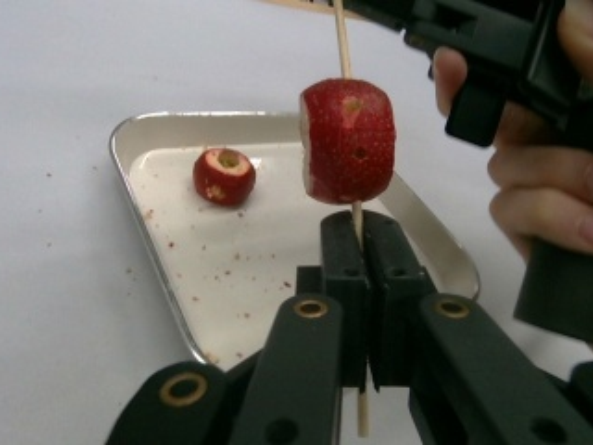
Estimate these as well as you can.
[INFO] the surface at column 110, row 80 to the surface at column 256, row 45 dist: 151 mm
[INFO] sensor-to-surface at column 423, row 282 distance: 75 mm
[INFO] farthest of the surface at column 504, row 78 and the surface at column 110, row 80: The surface at column 110, row 80
